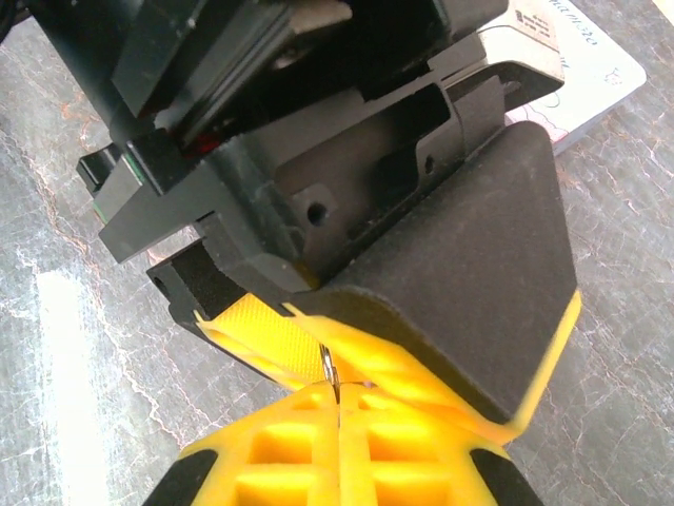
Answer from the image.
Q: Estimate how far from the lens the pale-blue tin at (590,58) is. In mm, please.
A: 295
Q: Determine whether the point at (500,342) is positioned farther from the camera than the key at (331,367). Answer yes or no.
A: No
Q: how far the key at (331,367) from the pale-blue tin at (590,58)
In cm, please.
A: 31.8
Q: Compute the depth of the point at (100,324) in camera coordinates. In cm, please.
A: 24.8
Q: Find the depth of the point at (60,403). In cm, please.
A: 22.9
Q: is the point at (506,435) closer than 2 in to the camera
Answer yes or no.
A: No
